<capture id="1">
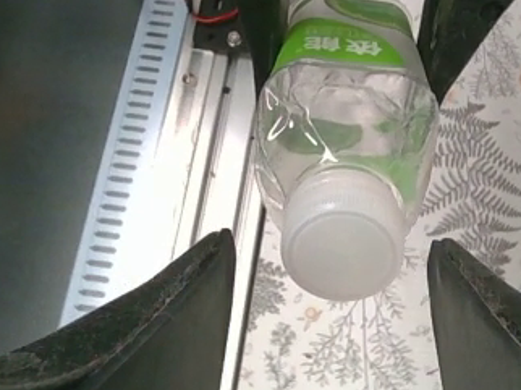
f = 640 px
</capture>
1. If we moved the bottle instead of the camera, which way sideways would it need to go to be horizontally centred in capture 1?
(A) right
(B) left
(B) left
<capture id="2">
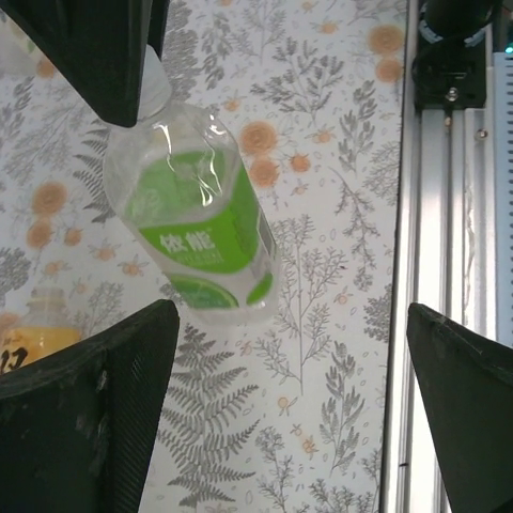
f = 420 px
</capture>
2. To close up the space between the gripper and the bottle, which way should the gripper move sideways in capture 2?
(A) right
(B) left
(B) left
